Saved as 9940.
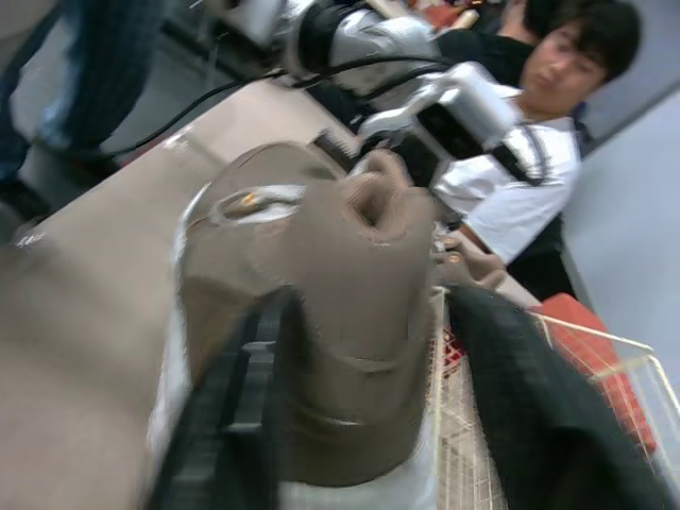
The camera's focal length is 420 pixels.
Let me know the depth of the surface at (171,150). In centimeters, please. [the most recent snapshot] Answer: 41.9 cm
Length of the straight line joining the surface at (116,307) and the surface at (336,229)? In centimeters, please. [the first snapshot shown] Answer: 25.7 cm
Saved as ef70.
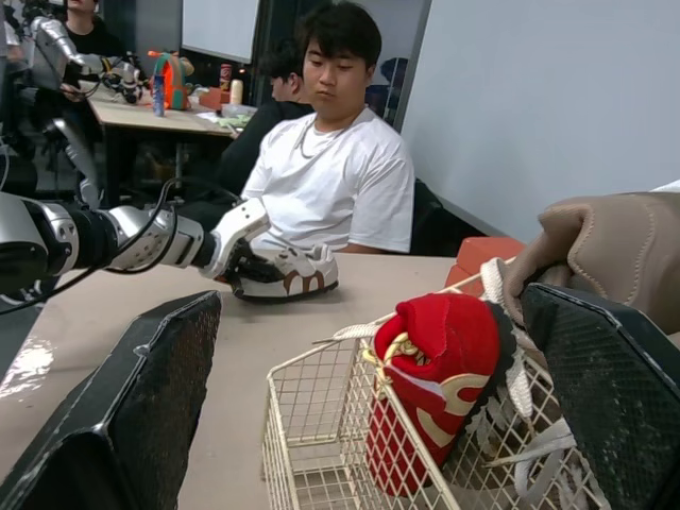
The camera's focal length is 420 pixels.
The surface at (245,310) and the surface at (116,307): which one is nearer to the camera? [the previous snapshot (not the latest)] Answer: The surface at (245,310)
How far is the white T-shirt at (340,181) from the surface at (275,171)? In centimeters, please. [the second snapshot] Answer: 18.8 cm
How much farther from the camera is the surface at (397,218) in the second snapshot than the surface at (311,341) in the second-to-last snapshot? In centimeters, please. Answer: 82.4 cm
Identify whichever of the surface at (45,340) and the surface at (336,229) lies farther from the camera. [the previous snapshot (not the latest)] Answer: The surface at (45,340)
